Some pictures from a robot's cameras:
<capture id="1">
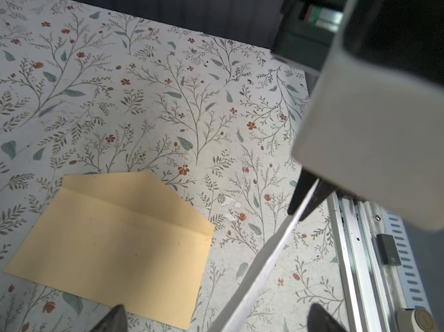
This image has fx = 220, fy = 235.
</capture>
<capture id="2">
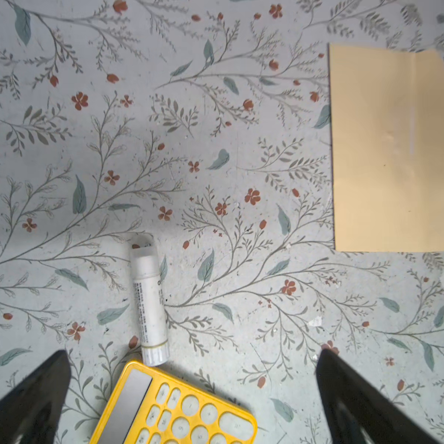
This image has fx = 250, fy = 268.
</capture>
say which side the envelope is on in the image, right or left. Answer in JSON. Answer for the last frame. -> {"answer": "right"}
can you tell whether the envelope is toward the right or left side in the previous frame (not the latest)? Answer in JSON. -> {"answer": "left"}
